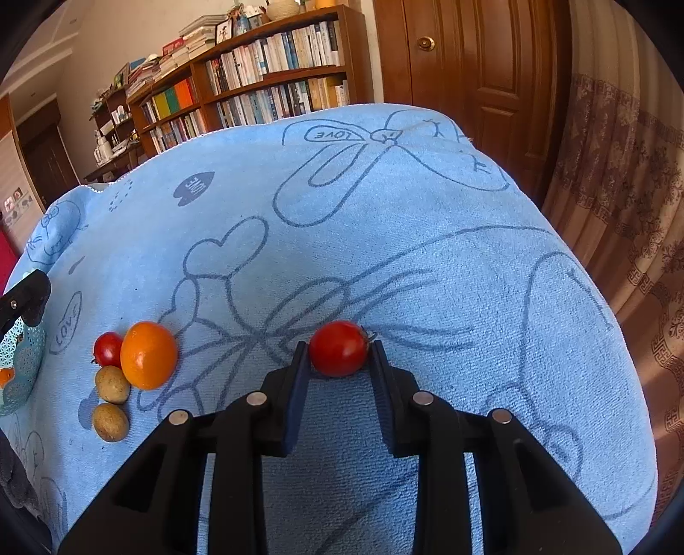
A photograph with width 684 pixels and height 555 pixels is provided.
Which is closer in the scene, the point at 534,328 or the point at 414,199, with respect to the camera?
the point at 534,328

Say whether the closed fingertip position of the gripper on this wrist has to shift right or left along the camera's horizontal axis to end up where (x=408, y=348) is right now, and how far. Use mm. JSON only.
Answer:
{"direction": "right", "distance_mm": 34}

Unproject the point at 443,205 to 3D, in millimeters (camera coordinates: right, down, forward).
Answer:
(84, -61, 195)

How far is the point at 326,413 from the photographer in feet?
0.367

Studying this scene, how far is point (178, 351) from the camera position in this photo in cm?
13.9

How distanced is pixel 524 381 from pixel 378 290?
0.099m

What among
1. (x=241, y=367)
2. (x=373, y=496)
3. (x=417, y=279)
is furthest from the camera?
(x=417, y=279)

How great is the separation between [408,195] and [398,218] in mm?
34

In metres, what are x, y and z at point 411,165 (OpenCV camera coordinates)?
(0.070, -0.113, 0.232)

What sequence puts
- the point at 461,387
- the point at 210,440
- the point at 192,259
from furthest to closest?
the point at 192,259
the point at 461,387
the point at 210,440

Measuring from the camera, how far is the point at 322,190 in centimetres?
22.0

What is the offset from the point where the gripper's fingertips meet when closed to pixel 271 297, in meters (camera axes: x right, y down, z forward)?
(-0.043, -0.026, 0.030)

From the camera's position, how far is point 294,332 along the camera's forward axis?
5.60 inches

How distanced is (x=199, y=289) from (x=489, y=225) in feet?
0.726

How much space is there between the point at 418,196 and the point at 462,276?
0.293ft

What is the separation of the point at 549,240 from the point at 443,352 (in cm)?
13.8

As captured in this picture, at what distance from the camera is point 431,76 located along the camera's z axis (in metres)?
0.808

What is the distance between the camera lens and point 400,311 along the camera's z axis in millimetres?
142

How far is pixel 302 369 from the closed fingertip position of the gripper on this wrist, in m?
0.037

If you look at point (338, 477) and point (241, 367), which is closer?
point (338, 477)

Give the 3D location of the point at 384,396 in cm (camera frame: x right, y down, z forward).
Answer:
(1.5, 3.9, 8.2)

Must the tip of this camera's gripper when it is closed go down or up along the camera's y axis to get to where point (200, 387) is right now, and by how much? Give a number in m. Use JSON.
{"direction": "down", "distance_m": 0.023}

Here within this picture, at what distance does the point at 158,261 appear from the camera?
0.199 metres

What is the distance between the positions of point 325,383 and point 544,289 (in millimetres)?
148

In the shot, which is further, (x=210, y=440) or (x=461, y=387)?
(x=461, y=387)

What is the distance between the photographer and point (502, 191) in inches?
8.21

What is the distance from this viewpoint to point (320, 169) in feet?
0.808
